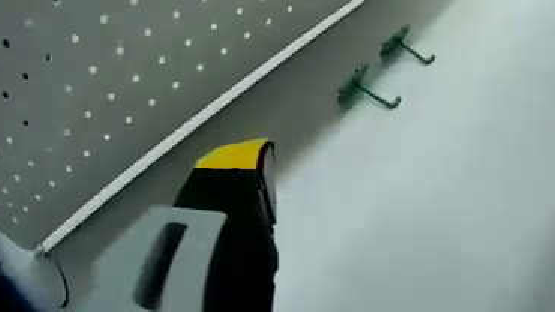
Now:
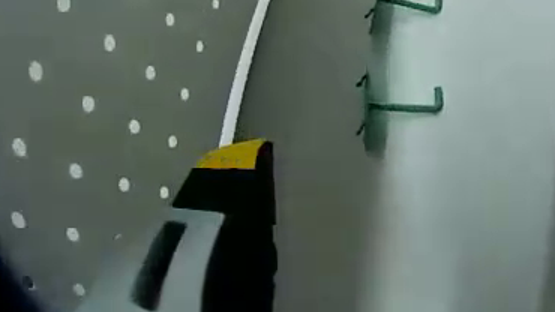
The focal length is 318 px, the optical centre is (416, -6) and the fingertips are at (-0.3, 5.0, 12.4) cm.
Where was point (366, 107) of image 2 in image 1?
[354, 83]
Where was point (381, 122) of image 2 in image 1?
[357, 95]
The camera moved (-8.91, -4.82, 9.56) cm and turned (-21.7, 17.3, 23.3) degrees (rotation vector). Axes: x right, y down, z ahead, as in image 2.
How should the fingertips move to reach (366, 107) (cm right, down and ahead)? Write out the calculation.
Same point in image 1: (354, 83)
Lens distortion: small
Without the rotation = (354, 83) rotated by (21.7, -17.3, -23.3) degrees = (272, 3)
Parallax in y = 3 - 107 = -104 px
Pixels from centre = 3 - (-6) = 9 px
Depth = (focal length * move down - pixels from centre * move ahead) / parallax = (318 * (-4.82) - 9 * 9.56) / (-104) = (-1532.76 - 86.04) / (-104) = -1618.8 / (-104) = 15.6 cm
Right of the camera ≈ -2.6 cm
Down from the camera ≈ 5.8 cm
Offset = (right, down, depth) - fingertips = (-2.6, 5.8, 15.6) - (-0.3, 5.0, 12.4) = (-2.3, 0.8, 3.2) cm
Would the fingertips close on that exact spot? no
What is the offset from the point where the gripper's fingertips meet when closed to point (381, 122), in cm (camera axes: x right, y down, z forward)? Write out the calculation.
Same point in image 1: (357, 95)
Lens distortion: small
Without the rotation = (357, 95) rotated by (21.7, -17.3, -23.3) degrees = (281, 12)
Parallax in y = 12 - 122 = -110 px
Pixels from centre = 12 - (-6) = 18 px
Depth = (focal length * move down - pixels from centre * move ahead) / parallax = (318 * (-4.82) - 18 * 9.56) / (-110) = (-1532.76 - 172.08) / (-110) = -1704.84 / (-110) = 15.5 cm
Right of the camera ≈ -1.8 cm
Down from the camera ≈ 6.6 cm
Offset = (right, down, depth) - fingertips = (-1.8, 6.6, 15.5) - (-0.3, 5.0, 12.4) = (-1.5, 1.6, 3.1) cm
Would the fingertips close on that exact spot? no
